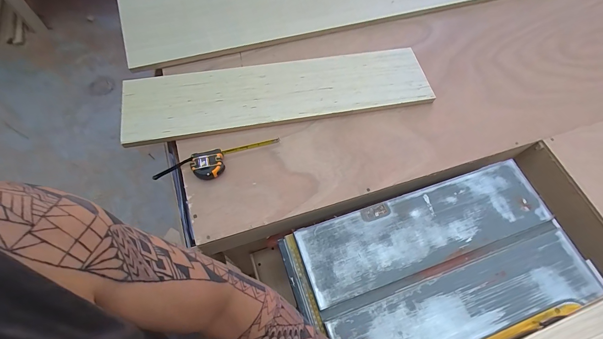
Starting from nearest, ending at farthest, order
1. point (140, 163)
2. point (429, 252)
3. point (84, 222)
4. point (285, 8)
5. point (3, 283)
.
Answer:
point (3, 283)
point (84, 222)
point (429, 252)
point (285, 8)
point (140, 163)

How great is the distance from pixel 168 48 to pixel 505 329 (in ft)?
3.39

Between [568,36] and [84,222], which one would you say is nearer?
[84,222]

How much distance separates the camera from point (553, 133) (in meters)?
0.75

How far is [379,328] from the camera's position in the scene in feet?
1.76

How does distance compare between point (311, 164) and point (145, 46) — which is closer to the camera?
point (311, 164)

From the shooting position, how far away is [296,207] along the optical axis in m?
0.62

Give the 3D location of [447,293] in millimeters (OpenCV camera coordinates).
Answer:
(282, 239, 567)

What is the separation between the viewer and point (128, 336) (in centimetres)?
22.5

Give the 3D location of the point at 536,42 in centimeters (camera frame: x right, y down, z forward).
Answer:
(72.3, -39.2, 90.5)

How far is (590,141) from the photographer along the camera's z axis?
73.6 cm

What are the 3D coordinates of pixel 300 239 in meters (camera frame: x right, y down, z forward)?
(-0.002, 0.141, 0.592)

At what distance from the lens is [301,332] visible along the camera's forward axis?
1.326 feet

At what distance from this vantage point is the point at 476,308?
55.7cm

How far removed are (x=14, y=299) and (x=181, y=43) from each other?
79.7 centimetres

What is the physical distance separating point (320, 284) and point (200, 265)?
295 millimetres

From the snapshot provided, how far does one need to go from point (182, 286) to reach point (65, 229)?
13.0 centimetres

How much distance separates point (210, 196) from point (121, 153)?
119.6 centimetres

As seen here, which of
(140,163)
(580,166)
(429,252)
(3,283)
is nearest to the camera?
(3,283)

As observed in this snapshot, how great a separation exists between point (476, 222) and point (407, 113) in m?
0.30

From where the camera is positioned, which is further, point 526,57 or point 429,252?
point 526,57

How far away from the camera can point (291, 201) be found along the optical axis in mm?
626

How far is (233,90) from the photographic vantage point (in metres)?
0.71
